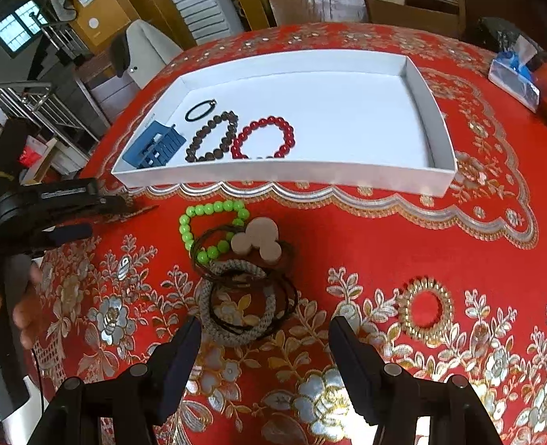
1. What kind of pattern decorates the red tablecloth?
Flowers and leaves with scalloped borders
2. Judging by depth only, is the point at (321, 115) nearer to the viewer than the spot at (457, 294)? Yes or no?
no
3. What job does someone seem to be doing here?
Bracelets and hair ties seem to be getting sorted into a white tray.
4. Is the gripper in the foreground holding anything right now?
No, its black fingers are open and not holding anything.
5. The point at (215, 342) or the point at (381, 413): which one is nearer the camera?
point at (381, 413)
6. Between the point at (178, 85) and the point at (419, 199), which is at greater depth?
point at (178, 85)
